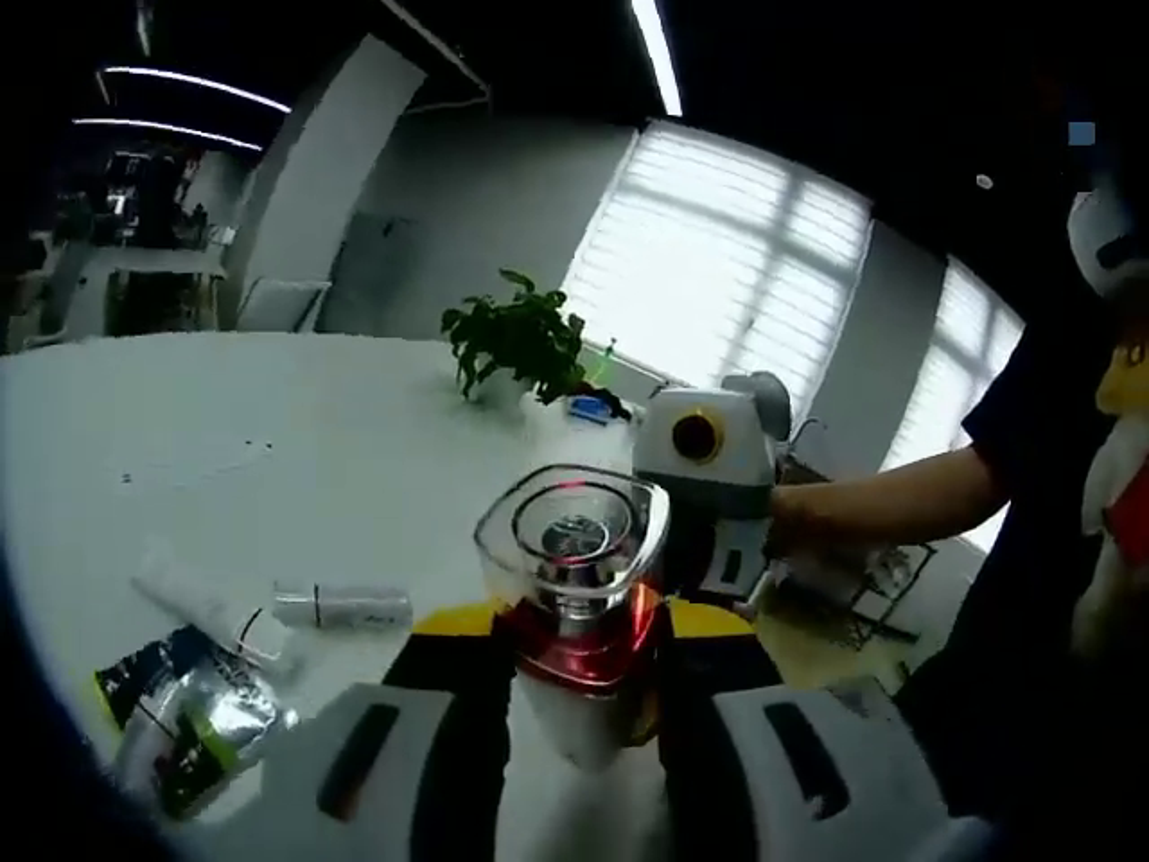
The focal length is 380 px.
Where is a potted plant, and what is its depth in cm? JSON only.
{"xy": [525, 342], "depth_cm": 84.3}
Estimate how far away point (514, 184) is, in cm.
239.1
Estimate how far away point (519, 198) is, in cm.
239.5
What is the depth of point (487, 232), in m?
2.49
